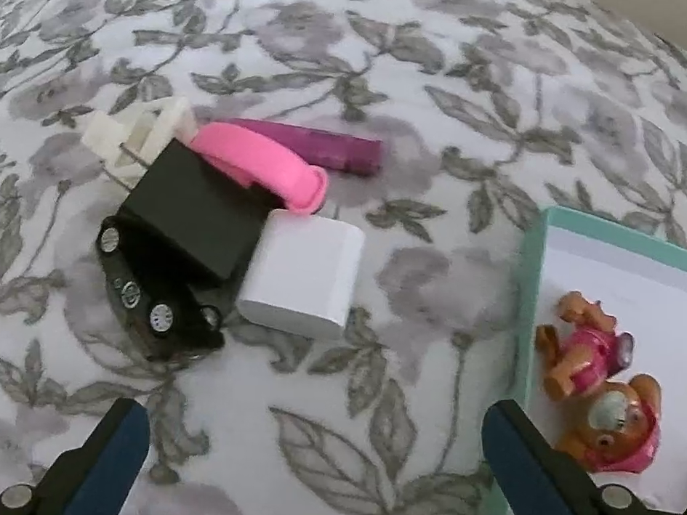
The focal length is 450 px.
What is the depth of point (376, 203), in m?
0.21
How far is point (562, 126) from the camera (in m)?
0.23
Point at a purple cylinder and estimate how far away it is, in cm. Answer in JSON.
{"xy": [322, 144], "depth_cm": 21.6}
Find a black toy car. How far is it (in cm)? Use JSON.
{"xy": [162, 307], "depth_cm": 15.7}
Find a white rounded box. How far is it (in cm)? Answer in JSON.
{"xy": [304, 278], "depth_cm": 16.9}
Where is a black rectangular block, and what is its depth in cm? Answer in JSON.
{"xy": [191, 213], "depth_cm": 16.8}
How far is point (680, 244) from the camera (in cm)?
20.5
